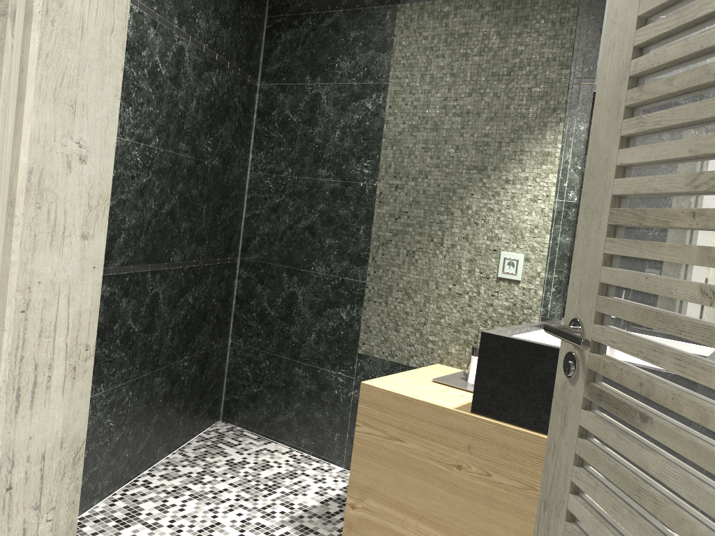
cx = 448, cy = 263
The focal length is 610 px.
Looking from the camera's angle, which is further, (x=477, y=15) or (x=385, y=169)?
(x=385, y=169)

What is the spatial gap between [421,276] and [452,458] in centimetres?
111

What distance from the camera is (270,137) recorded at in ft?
12.5

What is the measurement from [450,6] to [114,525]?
290 cm

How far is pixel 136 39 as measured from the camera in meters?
2.57

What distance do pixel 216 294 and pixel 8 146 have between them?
3.18 meters

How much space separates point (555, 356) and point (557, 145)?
1.12 m

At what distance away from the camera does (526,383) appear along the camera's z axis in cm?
226

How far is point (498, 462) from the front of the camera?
2.29m

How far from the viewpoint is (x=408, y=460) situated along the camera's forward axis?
8.17 ft

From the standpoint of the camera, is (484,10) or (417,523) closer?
(417,523)

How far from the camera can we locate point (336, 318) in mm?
3524

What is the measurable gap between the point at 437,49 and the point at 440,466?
209 cm

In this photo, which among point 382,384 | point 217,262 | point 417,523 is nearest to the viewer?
point 417,523

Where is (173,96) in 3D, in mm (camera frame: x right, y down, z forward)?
(-1313, -796, 2911)

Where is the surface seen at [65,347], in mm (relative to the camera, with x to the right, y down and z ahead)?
(-460, 101, 732)

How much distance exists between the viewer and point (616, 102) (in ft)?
4.56

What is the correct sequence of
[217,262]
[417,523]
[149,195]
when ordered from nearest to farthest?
[417,523] → [149,195] → [217,262]

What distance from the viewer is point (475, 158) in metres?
3.08

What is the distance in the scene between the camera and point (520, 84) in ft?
9.74

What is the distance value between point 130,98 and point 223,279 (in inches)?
55.9

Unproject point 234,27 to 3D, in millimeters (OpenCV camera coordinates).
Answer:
(-1210, -1336, 3453)

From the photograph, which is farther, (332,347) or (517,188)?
(332,347)
